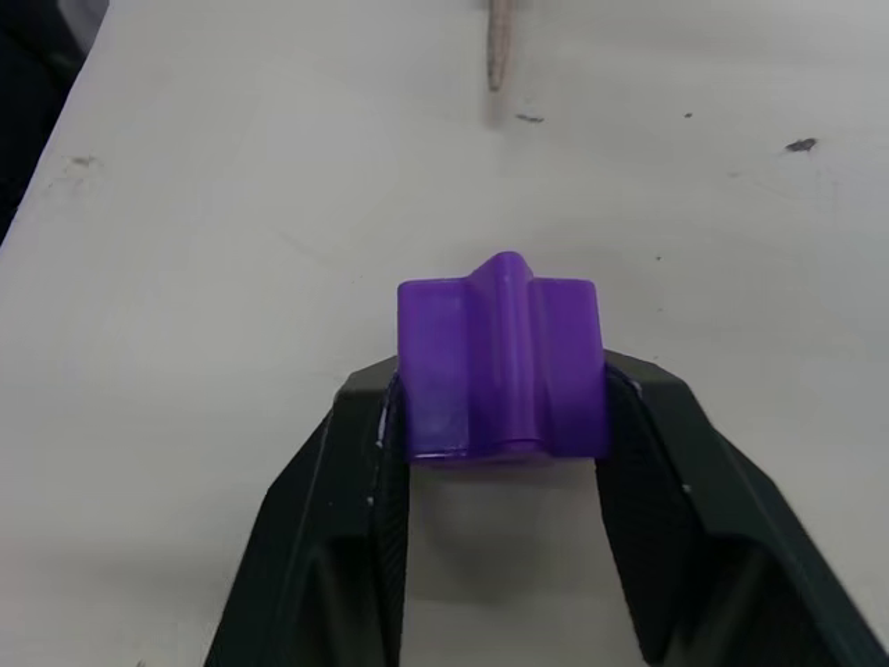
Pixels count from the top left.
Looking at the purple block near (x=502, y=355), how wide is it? 3.1 cm
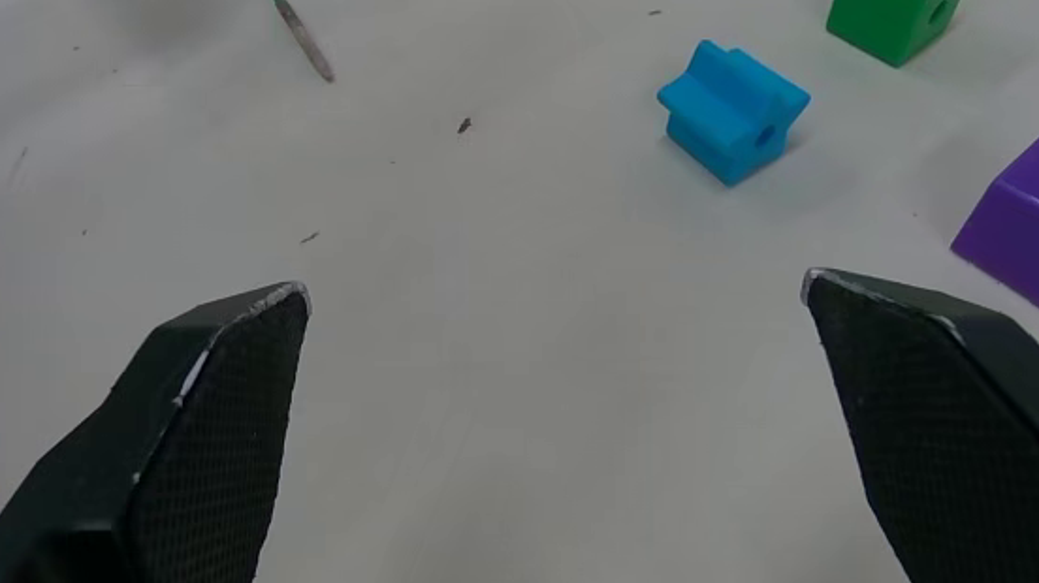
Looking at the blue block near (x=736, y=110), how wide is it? 3.6 cm
